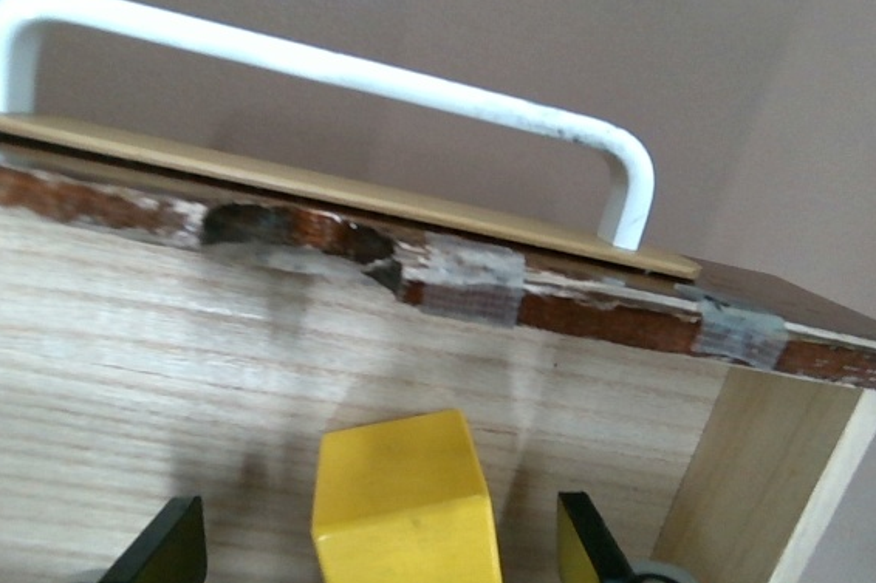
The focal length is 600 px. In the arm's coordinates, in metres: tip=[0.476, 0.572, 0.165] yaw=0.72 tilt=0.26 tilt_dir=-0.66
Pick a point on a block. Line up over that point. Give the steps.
Block: at (406, 548)
Spot straight below the gripper: (382, 504)
Error right in the image ≈ 0.006 m
Error up in the image ≈ -0.009 m
Image right, in the arm's axes = (cos(yaw), sin(yaw)) = (cos(0.72), sin(0.72)) = (0.752, 0.659)
Image up, in the arm's axes = (-sin(yaw), cos(yaw)) = (-0.659, 0.752)
Move = error right × image right + error up × image up = 0.006 × (0.752, 0.659) + (-0.009) × (-0.659, 0.752) = (0.010, -0.003) m
New position = tip + move = (0.476, 0.572) + (0.010, -0.003) = (0.486, 0.569) m
Length of the move = √(0.010² + (-0.003)²) = 0.010 m
Lined up before moving (within 0.02 m)? 0.010 < 0.02, so yes
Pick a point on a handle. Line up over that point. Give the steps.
Handle: at (325, 61)
Spot straight below the gripper: (382, 504)
Error right in the image ≈ -0.009 m
Error up in the image ≈ 0.114 m
Image right, in the arm's axes = (cos(yaw), sin(yaw)) = (cos(0.72), sin(0.72)) = (0.752, 0.659)
Image up, in the arm's axes = (-sin(yaw), cos(yaw)) = (-0.659, 0.752)
Move = error right × image right + error up × image up = -0.009 × (0.752, 0.659) + 0.114 × (-0.659, 0.752) = (-0.082, 0.080) m
New position = tip + move = (0.476, 0.572) + (-0.082, 0.080) = (0.394, 0.652) m
Length of the move = √((-0.082)² + 0.080²) = 0.115 m
Lined up before moving (within 0.02 m)? 0.115 ≥ 0.02, so no
